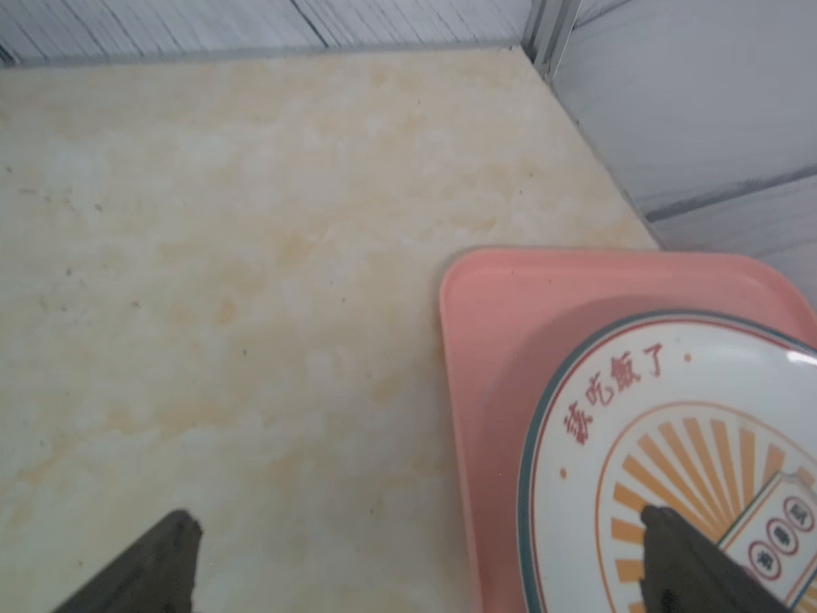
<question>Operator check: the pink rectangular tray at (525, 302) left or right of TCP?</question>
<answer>right</answer>
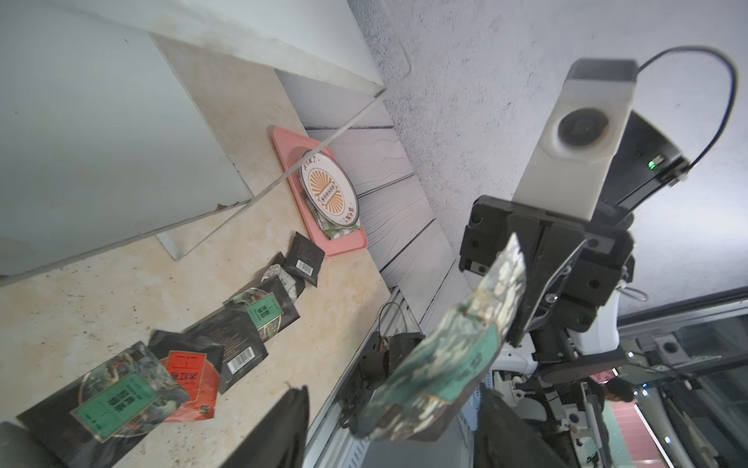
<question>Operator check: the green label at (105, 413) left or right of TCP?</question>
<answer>left</answer>
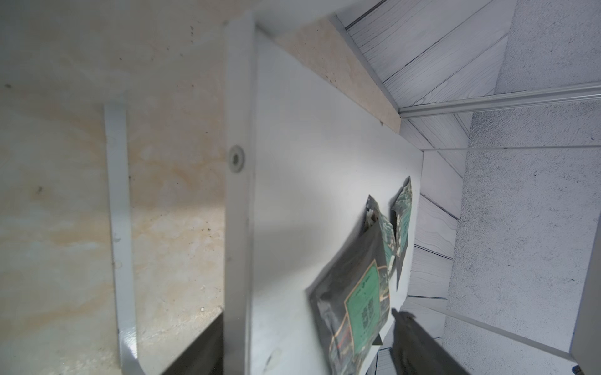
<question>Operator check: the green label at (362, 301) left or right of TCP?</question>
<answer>right</answer>
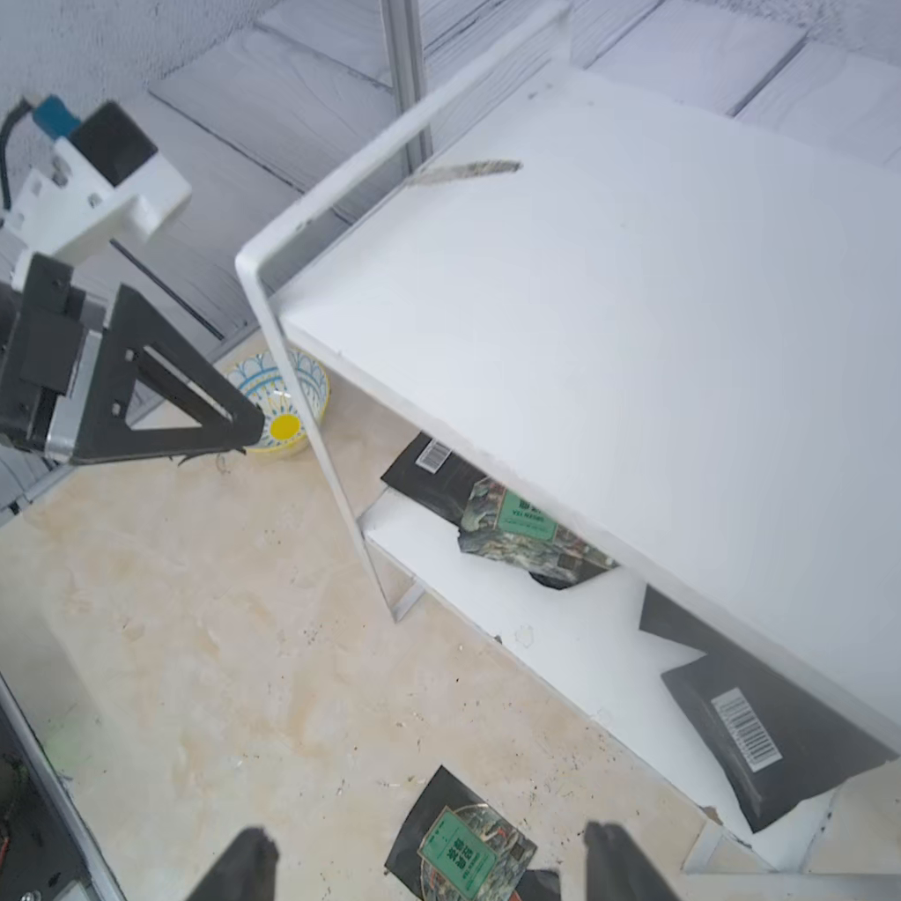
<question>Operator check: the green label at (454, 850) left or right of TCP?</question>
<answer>right</answer>
